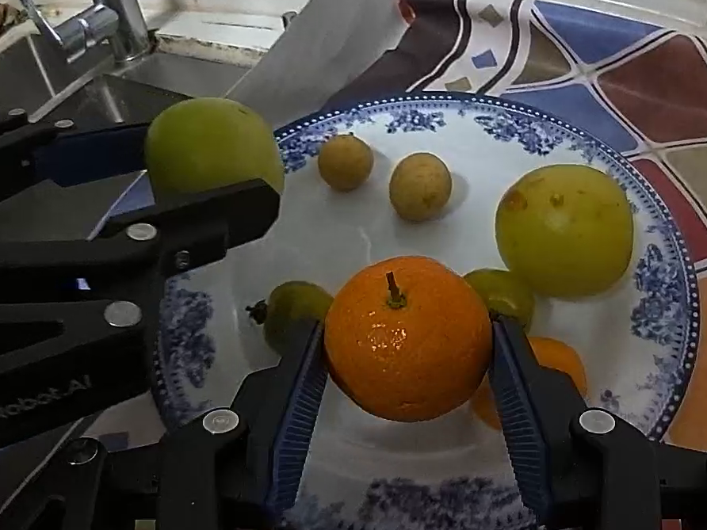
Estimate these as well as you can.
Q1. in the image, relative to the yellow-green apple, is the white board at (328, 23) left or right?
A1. Left.

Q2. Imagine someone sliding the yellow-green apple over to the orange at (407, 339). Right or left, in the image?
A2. Left.

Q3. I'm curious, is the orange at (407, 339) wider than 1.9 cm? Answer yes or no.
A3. Yes.

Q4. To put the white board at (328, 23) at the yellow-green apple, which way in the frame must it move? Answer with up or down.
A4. Down.

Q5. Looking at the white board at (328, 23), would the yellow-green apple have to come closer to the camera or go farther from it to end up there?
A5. Farther.

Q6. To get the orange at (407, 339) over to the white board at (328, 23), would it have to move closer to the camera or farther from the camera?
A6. Farther.

